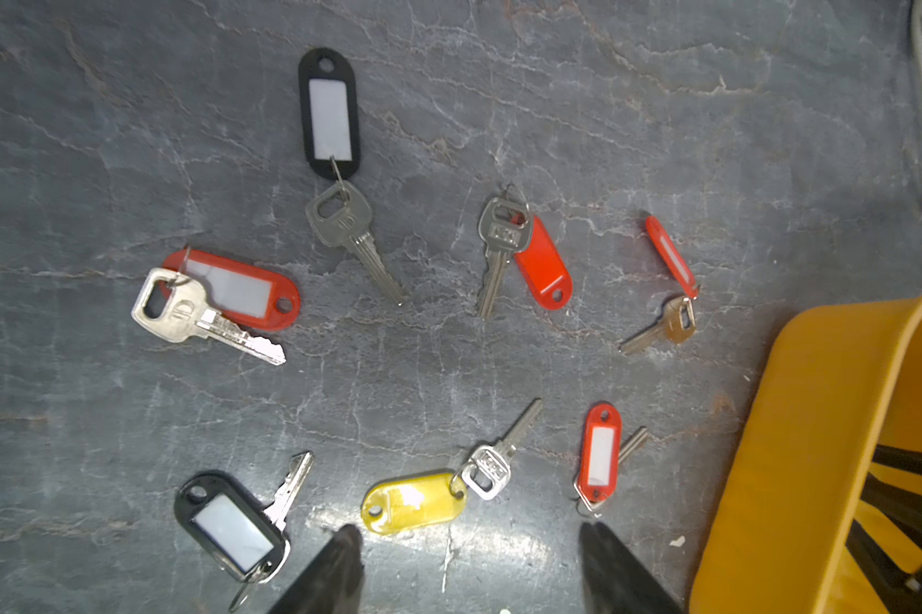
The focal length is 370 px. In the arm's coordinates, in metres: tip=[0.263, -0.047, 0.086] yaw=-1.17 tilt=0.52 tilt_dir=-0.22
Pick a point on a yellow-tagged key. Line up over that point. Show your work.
Yellow-tagged key: pixel (417, 502)
Going straight down, the gripper lands at: (416, 435)
Error right in the picture ≈ 0.001 m
Error up in the picture ≈ -0.029 m
Picture right, in the arm's axes = (cos(yaw), sin(yaw)) = (cos(-1.17), sin(-1.17)) = (0.390, -0.921)
Picture up, in the arm's axes = (-sin(yaw), cos(yaw)) = (0.921, 0.390)
Move = error right × picture right + error up × picture up = 0.001 × (0.390, -0.921) + (-0.029) × (0.921, 0.390) = (-0.026, -0.012) m
Goal = tip + move = (0.263, -0.047) + (-0.026, -0.012) = (0.237, -0.059) m
Distance to move = √((-0.026)² + (-0.012)²) = 0.029 m
Lined up before the move (within 0.02 m)? 0.029 ≥ 0.02, so no
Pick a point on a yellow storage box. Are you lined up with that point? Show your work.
Yellow storage box: pixel (877, 372)
Going straight down, the gripper lands at: (416, 435)
Error right in the picture ≈ 0.204 m
Error up in the picture ≈ 0.029 m
Picture right, in the arm's axes = (cos(yaw), sin(yaw)) = (cos(-1.17), sin(-1.17)) = (0.390, -0.921)
Picture up, in the arm's axes = (-sin(yaw), cos(yaw)) = (0.921, 0.390)
Move = error right × picture right + error up × picture up = 0.204 × (0.390, -0.921) + 0.029 × (0.921, 0.390) = (0.106, -0.177) m
Goal = tip + move = (0.263, -0.047) + (0.106, -0.177) = (0.369, -0.224) m
Distance to move = √(0.106² + (-0.177)²) = 0.206 m
Lined up (within 0.02 m)? 0.206 ≥ 0.02, so no
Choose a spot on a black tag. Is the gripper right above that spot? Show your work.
Black tag: pixel (323, 58)
Going straight down, the gripper lands at: (416, 435)
Error right in the picture ≈ -0.036 m
Error up in the picture ≈ 0.152 m
Picture right, in the arm's axes = (cos(yaw), sin(yaw)) = (cos(-1.17), sin(-1.17)) = (0.390, -0.921)
Picture up, in the arm's axes = (-sin(yaw), cos(yaw)) = (0.921, 0.390)
Move = error right × picture right + error up × picture up = -0.036 × (0.390, -0.921) + 0.152 × (0.921, 0.390) = (0.126, 0.092) m
Goal = tip + move = (0.263, -0.047) + (0.126, 0.092) = (0.389, 0.045) m
Distance to move = √(0.126² + 0.092²) = 0.156 m
Lined up (within 0.02 m)? 0.156 ≥ 0.02, so no
